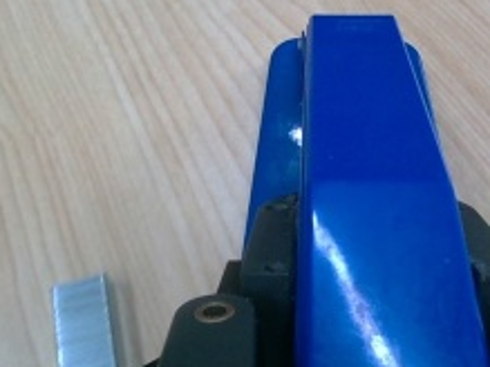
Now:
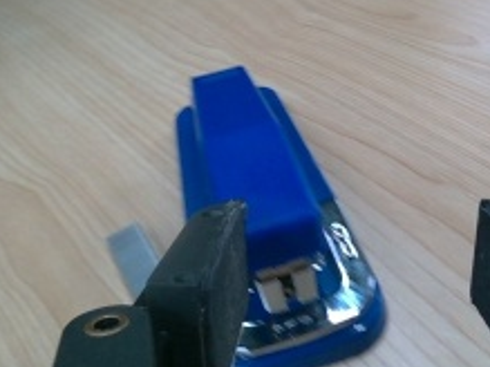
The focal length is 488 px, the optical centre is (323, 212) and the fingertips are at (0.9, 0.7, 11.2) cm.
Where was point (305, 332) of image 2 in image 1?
out of view
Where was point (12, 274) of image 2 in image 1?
out of view
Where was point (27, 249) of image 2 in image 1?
out of view
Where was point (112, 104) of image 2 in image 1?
[134, 30]
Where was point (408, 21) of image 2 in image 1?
out of view
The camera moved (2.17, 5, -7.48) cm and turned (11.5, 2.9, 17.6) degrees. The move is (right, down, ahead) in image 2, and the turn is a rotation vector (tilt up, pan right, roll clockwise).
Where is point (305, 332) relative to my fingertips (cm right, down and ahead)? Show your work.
In image 1: out of view, so can't triangulate
Depth by eye ≈ 14.2 cm
Right of the camera = (x − centre x) × depth ÷ focal length = (305 − 323) × 14.2 ÷ 488 = -0.5 cm
Down from the camera = (y − centre y) × depth ÷ focal length = (332 − 212) × 14.2 ÷ 488 = 3.5 cm
Offset = (right, down, depth) − fingertips = (-0.5, 3.5, 14.2) − (0.9, 0.7, 11.2) = (-1.4, 2.8, 3.0) cm
Would the fingertips close on that exact spot? no
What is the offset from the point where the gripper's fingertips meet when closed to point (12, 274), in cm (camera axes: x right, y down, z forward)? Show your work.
In image 1: out of view, so can't triangulate
Depth by eye ≈ 18.3 cm
Right of the camera ≈ -11.8 cm
Down from the camera ≈ 2.4 cm
Offset = (right, down, depth) − fingertips = (-11.8, 2.4, 18.3) − (0.9, 0.7, 11.2) = (-12.7, 1.7, 7.1) cm
Would the fingertips close on that exact spot? no
